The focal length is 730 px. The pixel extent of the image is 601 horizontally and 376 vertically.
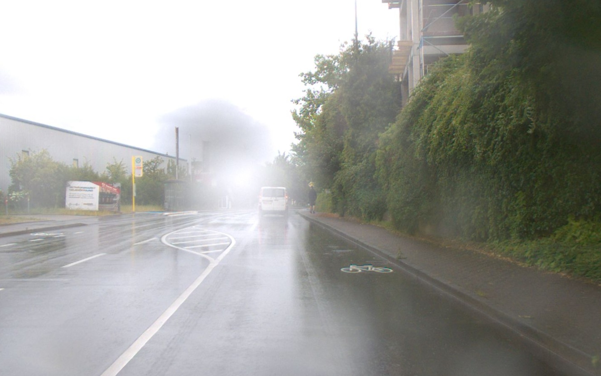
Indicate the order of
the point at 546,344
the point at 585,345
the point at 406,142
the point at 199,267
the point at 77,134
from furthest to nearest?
the point at 77,134 > the point at 406,142 > the point at 199,267 > the point at 546,344 > the point at 585,345

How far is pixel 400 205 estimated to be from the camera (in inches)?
880

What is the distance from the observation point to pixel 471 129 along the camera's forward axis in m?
15.0

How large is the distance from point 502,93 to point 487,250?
3.42m

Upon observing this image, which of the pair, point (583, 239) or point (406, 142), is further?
point (406, 142)

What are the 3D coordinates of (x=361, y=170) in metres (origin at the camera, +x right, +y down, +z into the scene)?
(2.67, -0.74, 31.99)

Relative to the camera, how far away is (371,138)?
1267 inches

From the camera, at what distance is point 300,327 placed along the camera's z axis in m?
7.99

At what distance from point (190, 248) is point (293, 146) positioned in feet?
152

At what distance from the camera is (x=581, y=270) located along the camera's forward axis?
36.0 ft

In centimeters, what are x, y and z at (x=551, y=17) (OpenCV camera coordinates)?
(344, -223, 995)

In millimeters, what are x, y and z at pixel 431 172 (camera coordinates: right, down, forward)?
(3737, -420, 20727)

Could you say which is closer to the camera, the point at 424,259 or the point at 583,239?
the point at 583,239

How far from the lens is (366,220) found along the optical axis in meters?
30.4

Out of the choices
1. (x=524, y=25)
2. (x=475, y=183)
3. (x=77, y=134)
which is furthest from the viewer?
(x=77, y=134)

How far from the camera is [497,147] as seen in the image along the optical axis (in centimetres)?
1510

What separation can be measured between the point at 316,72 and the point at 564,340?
49387 mm

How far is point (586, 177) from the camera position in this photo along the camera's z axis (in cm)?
1246

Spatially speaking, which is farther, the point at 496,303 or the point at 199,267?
the point at 199,267

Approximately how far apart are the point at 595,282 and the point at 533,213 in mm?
3583

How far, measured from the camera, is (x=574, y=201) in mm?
12851

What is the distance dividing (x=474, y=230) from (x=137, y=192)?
1873 inches

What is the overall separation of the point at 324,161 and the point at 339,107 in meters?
2.82
